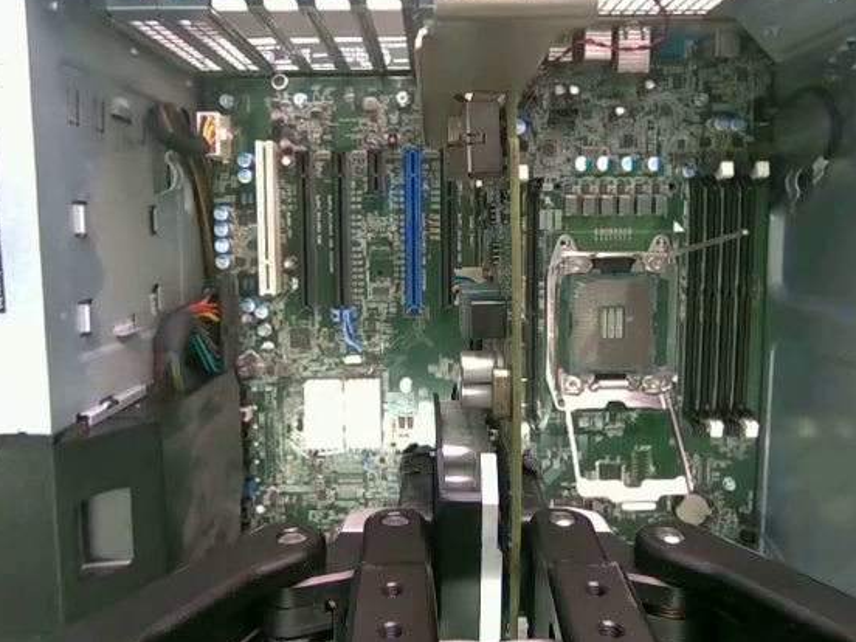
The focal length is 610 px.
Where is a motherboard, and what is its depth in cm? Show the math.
Pixel: (352, 248)
Edge pixels: (235, 279), (762, 287)
Apparent size = √((762 - 235)² + (287 - 279)²) = 527 px
Actual size ≈ 30.7 cm
Distance from the camera = focal length · actual size / apparent size = 610 · 30.7 / 527 = 35.5 cm
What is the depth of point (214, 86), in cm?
34.4
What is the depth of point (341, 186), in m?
0.35
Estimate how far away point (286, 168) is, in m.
0.35
